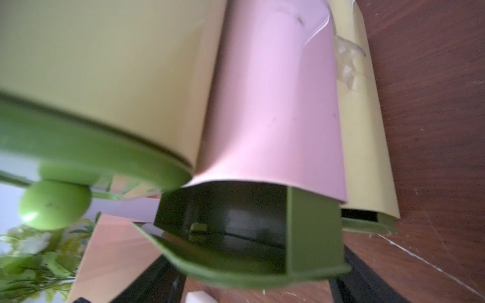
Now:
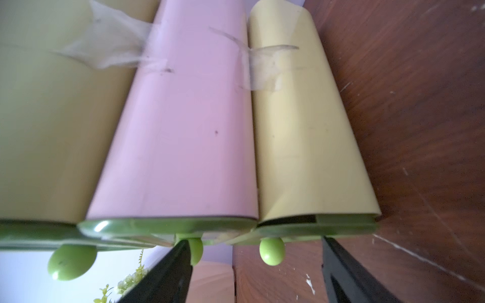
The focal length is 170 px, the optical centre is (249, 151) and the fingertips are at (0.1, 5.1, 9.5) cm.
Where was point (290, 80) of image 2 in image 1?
[364, 85]
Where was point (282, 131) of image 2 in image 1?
[360, 132]
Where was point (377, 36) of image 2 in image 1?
[423, 80]
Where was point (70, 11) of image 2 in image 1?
out of view
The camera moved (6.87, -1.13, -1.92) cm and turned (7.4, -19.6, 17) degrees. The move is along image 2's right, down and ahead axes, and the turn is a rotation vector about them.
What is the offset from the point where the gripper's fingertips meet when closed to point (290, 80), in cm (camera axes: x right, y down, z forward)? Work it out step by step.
Match in image 1: (364, 85)
Lens distortion: small
Without the rotation = (364, 85) rotated by (-7.4, 19.6, -17) degrees = (432, 43)
Disparity in x = 432 - 290 = 142 px
Pixels from centre = 432 - 249 = 183 px
Depth = (focal length * move right - pixels from centre * move ahead) / disparity = (170 * 6.87 - 183 * (-1.92)) / 142 = (1167.9 - (-351.36)) / 142 = 1519.26 / 142 = 10.7 cm
Right of the camera: about 2.6 cm
Down from the camera: about -4.2 cm
Offset = (right, down, depth) - fingertips = (2.6, -4.2, 10.7) - (0.1, 5.1, 9.5) = (2.5, -9.3, 1.2) cm
Would closing now pinch that exact spot? no
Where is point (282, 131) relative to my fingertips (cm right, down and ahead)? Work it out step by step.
Match in image 1: (360, 132)
Lens distortion: small
Without the rotation = (360, 132) rotated by (-7.4, 19.6, -17) degrees = (454, 98)
Disparity in x = 454 - 282 = 172 px
Pixels from centre = 454 - 249 = 205 px
Depth = (focal length * move right - pixels from centre * move ahead) / disparity = (170 * 6.87 - 205 * (-1.92)) / 172 = (1167.9 - (-393.6)) / 172 = 1561.5 / 172 = 9.1 cm
Right of the camera = (x - centre x) * depth / focal length = (282 - 249) * 9.1 / 170 = 1.8 cm
Down from the camera = (y - centre y) * depth / focal length = (131 - 151) * 9.1 / 170 = -1.1 cm
Offset = (right, down, depth) - fingertips = (1.8, -1.1, 9.1) - (0.1, 5.1, 9.5) = (1.7, -6.2, -0.4) cm
Would closing now pinch that exact spot? no
